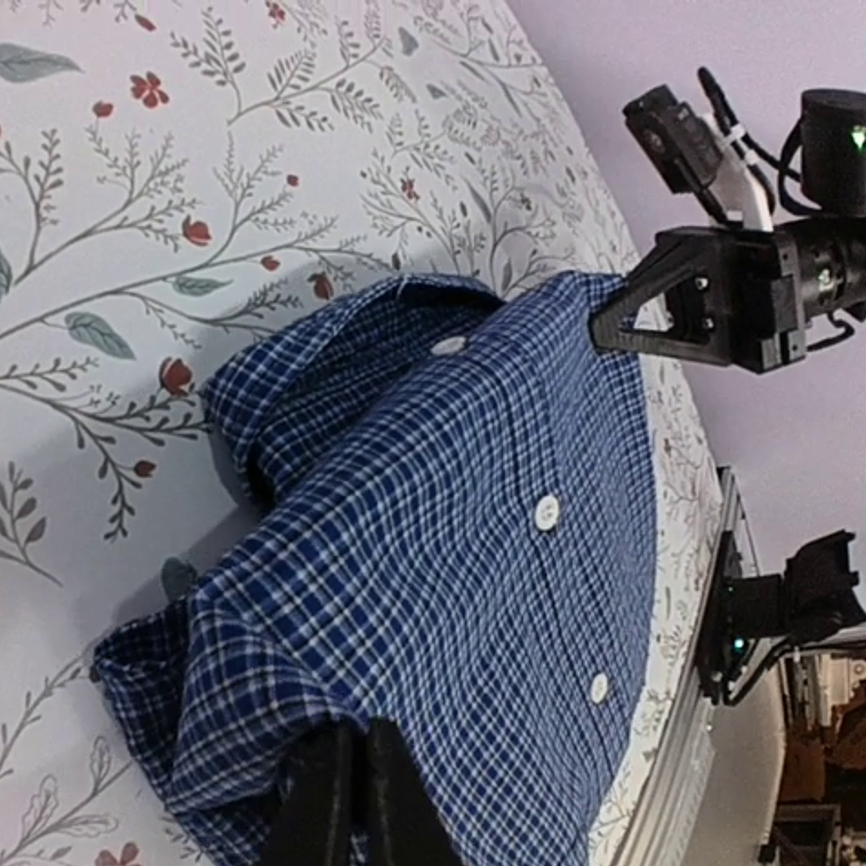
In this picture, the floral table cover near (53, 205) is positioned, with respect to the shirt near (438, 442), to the left.
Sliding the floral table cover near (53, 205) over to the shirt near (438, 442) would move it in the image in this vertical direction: down.
